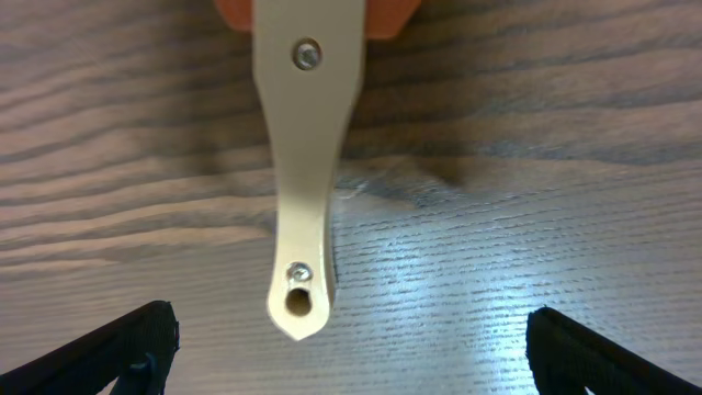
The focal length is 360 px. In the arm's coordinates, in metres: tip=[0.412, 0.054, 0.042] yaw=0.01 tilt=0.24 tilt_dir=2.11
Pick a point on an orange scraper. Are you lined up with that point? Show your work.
Orange scraper: pixel (310, 32)
Where the gripper would land: (366, 250)
Offset right in the picture ≈ -0.017 m
Offset up in the picture ≈ 0.078 m
Picture right, in the arm's axes = (cos(yaw), sin(yaw)) = (cos(0.01), sin(0.01)) = (1.000, 0.010)
Picture up, in the arm's axes = (-sin(yaw), cos(yaw)) = (-0.010, 1.000)
Move = offset right · picture right + offset up · picture up = -0.017 · (1.000, 0.010) + 0.078 · (-0.010, 1.000) = (-0.018, 0.078) m
New position = tip + move = (0.412, 0.054) + (-0.018, 0.078) = (0.394, 0.132) m
Distance to move = √((-0.018)² + 0.078²) = 0.080 m
Lined up (within 0.02 m)? 0.080 ≥ 0.02, so no
